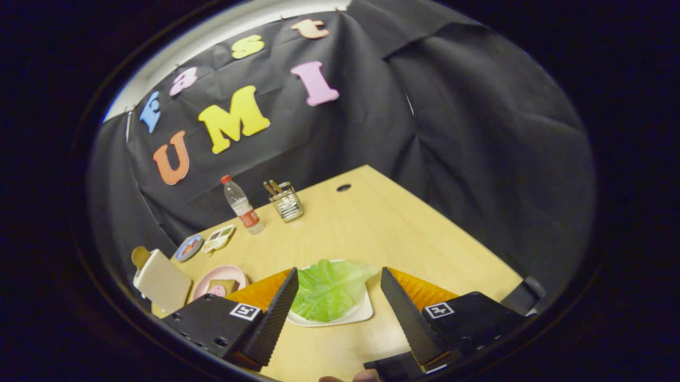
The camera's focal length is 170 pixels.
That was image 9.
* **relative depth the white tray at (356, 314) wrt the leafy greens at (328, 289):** -4.3 cm
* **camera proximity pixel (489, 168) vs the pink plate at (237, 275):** the pink plate at (237, 275)
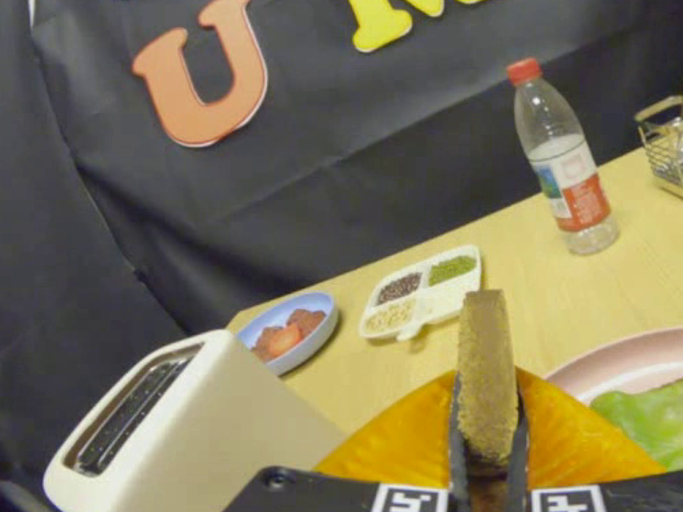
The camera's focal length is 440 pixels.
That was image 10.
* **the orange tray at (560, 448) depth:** 8.7 cm
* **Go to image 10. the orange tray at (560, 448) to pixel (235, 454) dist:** 17.2 cm
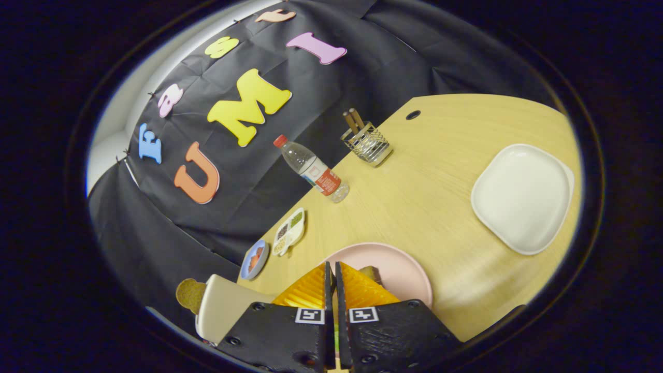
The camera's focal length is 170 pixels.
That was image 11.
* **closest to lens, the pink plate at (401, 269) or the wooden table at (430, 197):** the pink plate
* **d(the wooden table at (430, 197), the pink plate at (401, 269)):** 13.5 cm
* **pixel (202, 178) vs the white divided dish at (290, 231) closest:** the white divided dish at (290, 231)
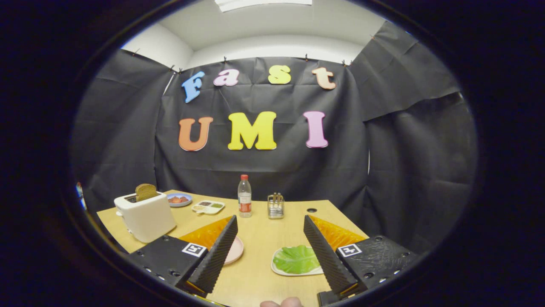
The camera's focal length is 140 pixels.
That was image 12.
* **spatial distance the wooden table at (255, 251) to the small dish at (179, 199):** 61.2 cm
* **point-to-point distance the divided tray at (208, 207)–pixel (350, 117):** 119.6 cm
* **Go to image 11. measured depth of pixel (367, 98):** 67.4 cm
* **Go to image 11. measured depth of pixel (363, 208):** 34.0 cm
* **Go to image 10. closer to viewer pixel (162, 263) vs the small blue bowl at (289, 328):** the small blue bowl at (289, 328)
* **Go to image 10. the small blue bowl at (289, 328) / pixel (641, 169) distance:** 55.9 cm
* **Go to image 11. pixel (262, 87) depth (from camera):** 57.9 cm
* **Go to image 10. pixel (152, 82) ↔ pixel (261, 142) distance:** 33.7 cm
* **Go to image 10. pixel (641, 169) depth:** 48.7 cm
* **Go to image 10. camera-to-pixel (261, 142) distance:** 86.6 cm
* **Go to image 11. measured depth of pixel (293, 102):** 64.4 cm
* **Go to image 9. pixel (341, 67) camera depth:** 65.9 cm
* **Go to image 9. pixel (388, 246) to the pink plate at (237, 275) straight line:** 33.7 cm
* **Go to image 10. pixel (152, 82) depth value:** 87.2 cm
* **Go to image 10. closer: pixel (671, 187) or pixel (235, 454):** pixel (235, 454)
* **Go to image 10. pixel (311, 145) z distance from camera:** 84.3 cm
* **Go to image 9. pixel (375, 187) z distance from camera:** 52.9 cm
